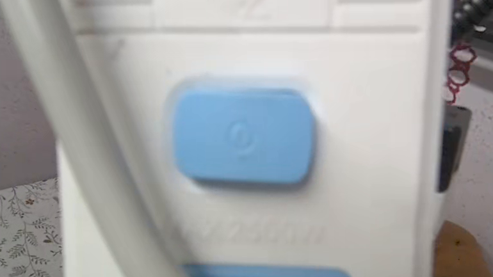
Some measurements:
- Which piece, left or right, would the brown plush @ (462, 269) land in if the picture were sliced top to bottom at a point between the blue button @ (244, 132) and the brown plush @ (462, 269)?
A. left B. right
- B.
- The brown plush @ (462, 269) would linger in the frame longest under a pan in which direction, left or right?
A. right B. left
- A.
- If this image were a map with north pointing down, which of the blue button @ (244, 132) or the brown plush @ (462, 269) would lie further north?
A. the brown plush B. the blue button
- A.
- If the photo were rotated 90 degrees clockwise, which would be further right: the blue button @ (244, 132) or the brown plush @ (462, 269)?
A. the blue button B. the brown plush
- A.
